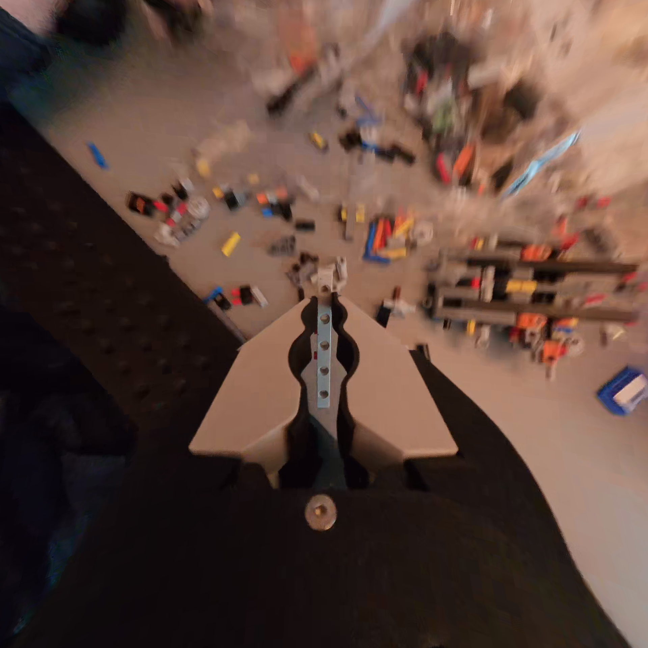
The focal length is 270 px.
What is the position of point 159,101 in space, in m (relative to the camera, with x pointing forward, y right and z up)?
(0.253, -0.153, 0.207)

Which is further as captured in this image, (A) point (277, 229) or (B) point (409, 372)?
(A) point (277, 229)

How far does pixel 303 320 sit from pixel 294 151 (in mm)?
202

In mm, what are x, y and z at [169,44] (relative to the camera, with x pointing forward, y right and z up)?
(258, -146, 266)

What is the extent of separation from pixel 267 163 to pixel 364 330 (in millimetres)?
211

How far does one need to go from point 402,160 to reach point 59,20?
1.022 ft

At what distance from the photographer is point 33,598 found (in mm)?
270

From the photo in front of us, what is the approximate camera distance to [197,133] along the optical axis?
248 millimetres

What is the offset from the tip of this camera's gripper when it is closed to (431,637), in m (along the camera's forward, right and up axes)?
(-0.115, 0.014, -0.058)

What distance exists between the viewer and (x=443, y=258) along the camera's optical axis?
0.213 meters

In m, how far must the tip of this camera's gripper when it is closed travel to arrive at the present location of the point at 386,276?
0.095

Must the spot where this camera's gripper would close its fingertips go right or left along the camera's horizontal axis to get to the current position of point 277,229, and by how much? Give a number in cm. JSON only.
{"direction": "left", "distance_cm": 4.1}

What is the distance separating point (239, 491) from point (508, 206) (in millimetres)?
261

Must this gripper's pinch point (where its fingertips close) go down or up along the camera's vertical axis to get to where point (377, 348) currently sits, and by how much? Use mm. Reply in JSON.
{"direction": "down", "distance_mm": 23}

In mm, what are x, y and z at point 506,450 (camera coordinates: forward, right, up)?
(64, 43, -30)

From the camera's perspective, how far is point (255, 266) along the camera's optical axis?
233 mm

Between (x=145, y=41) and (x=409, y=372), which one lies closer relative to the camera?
(x=409, y=372)

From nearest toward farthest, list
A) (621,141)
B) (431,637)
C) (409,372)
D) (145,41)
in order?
(431,637) → (409,372) → (621,141) → (145,41)

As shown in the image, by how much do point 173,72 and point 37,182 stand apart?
15.6 centimetres

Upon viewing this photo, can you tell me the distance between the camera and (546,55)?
0.203 m

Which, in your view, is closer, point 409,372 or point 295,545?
point 295,545

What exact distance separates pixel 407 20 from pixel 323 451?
0.354 metres

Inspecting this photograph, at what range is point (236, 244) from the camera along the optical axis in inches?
9.30

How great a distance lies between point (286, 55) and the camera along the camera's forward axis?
19.7 cm

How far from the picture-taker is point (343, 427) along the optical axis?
75mm

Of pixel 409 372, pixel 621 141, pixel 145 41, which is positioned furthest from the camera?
pixel 145 41

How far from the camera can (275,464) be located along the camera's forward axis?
7.2cm
